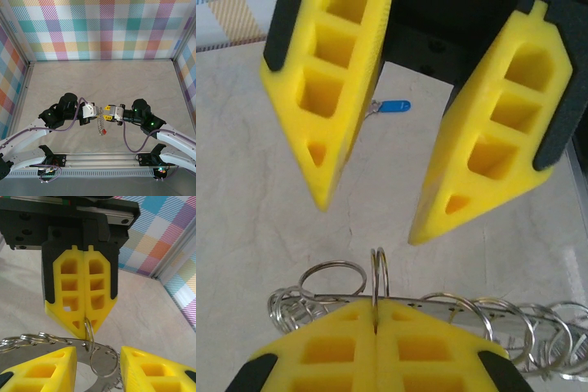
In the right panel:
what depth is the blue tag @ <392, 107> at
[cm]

45.8 cm from the camera.

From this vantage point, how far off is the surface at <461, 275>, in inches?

Depth: 12.2 in.

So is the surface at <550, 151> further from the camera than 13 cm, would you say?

No.

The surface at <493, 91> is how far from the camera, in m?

The depth is 0.079 m.

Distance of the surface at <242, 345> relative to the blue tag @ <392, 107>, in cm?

Roughly 34.7 cm in a straight line.

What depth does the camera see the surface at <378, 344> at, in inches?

That's 2.6 in.

